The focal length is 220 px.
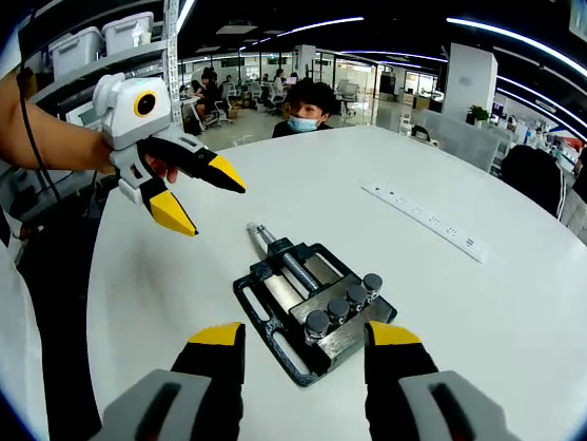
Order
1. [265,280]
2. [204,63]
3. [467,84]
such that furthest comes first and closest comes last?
1. [204,63]
2. [467,84]
3. [265,280]

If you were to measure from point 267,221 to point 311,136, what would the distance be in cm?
53.6

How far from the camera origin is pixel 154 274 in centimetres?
27.2

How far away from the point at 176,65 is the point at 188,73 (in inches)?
195.59

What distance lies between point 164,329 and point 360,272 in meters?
0.258

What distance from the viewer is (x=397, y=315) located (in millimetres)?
224

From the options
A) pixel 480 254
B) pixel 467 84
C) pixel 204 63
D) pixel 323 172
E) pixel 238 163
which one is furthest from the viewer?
pixel 204 63

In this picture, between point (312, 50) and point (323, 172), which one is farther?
point (312, 50)

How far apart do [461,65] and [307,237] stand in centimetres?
466.4

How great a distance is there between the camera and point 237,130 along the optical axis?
354.1 cm

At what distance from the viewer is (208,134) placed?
3481mm

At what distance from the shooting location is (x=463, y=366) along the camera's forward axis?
15.2 cm

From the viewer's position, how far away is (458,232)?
1.109 ft

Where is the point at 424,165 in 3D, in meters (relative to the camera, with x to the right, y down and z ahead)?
(0.412, -0.176, 0.604)

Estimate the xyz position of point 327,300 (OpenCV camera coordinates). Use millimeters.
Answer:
(32, 76, 201)

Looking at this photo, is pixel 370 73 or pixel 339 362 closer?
pixel 339 362

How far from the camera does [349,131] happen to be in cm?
88.2

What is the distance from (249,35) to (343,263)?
5.787 m

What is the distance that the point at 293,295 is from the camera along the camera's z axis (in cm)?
22.8

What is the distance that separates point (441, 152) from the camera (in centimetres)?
74.8

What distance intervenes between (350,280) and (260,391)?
0.146 metres

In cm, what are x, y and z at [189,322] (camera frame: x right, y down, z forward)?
(-12.2, 11.7, 21.9)

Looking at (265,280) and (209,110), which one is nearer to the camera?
(265,280)
